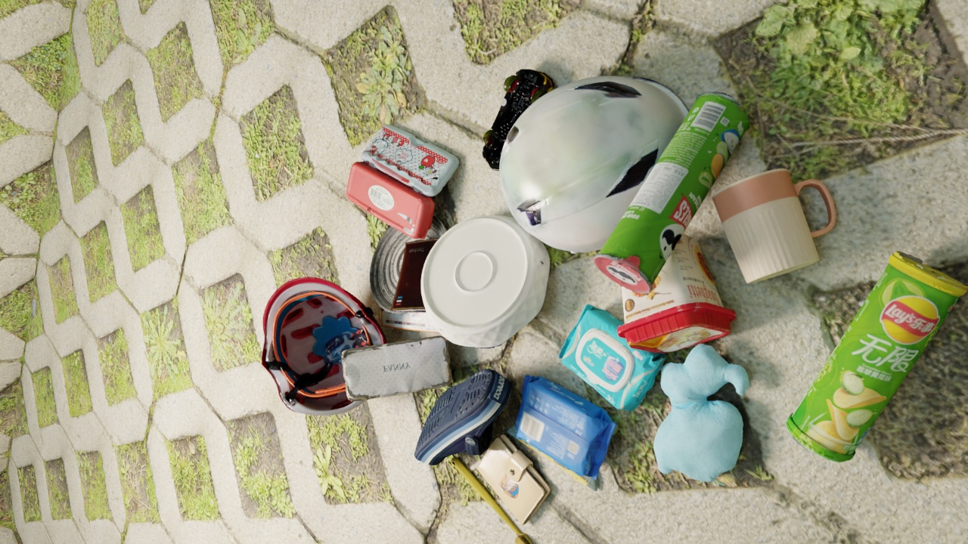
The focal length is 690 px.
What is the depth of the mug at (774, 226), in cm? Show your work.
Edge pixels: (726, 239), (833, 200)
Actual span ≈ 12.5 cm
Span in pixels = sqrt((833 - 726)^2 + (239 - 200)^2) = 114 px
Distance from the camera = focal length * actual span / span in pixels = 690 * 12.5 / 114 = 75.7 cm
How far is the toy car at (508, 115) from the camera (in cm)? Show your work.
Edge pixels: (543, 72), (484, 158)
Actual span ≈ 15.2 cm
Span in pixels = sqrt((543 - 484)^2 + (158 - 72)^2) = 104 px
Distance from the camera = focal length * actual span / span in pixels = 690 * 15.2 / 104 = 100.8 cm
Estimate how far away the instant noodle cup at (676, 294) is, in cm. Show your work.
Edge pixels: (617, 333), (714, 282)
Actual span ≈ 13.2 cm
Span in pixels = sqrt((714 - 617)^2 + (333 - 282)^2) = 110 px
Distance from the camera = focal length * actual span / span in pixels = 690 * 13.2 / 110 = 82.8 cm
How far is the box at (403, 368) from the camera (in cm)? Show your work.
Edge pixels: (343, 376), (449, 360)
Actual span ≈ 17.2 cm
Span in pixels = sqrt((449 - 343)^2 + (376 - 360)^2) = 107 px
Distance from the camera = focal length * actual span / span in pixels = 690 * 17.2 / 107 = 110.9 cm
